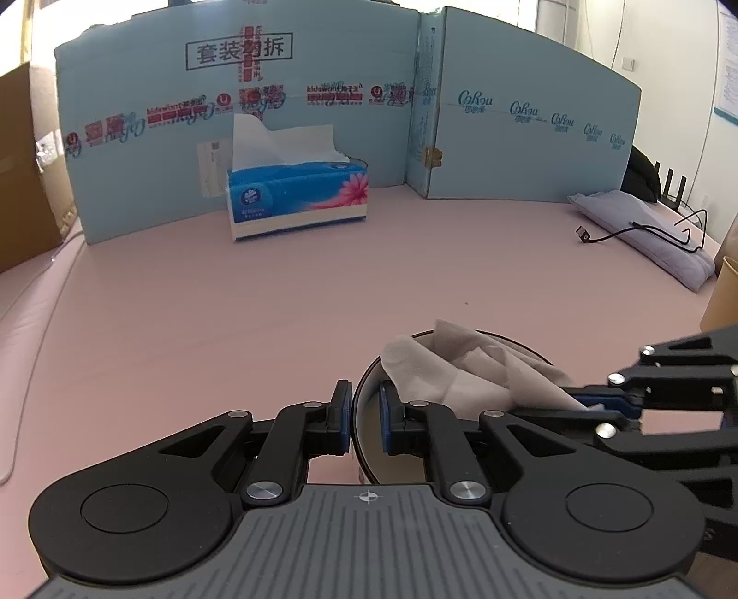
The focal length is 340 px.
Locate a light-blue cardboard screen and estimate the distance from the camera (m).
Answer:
(322, 115), 0.397 m

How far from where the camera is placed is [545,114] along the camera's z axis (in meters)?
0.418

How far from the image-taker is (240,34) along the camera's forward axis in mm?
288

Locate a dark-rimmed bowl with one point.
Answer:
(400, 460)

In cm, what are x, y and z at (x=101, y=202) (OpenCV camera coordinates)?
(-33.7, -13.6, 32.5)

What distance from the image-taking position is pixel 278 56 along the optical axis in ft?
1.069

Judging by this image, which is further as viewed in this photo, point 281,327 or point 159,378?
point 281,327

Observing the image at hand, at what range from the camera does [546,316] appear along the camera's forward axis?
0.925ft

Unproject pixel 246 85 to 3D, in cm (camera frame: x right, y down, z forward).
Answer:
(-14.6, -26.9, 33.3)

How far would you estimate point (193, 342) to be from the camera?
0.770 feet

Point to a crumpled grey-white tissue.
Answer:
(461, 368)

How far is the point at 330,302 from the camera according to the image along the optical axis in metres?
0.280

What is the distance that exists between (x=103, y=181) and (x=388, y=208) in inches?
14.82

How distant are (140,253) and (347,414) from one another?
1.141 feet

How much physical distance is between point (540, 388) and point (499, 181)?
0.438 m

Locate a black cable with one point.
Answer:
[599, 237]

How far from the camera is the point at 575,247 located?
396 mm

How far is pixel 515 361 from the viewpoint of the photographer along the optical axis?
13.6 centimetres

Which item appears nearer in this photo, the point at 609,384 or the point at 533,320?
the point at 609,384

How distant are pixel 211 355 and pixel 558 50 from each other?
597 millimetres

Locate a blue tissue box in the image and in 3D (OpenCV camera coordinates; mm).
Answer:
(297, 200), at (-74, -115, 347)

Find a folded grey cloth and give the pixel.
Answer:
(667, 257)

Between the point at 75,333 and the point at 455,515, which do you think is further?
the point at 75,333
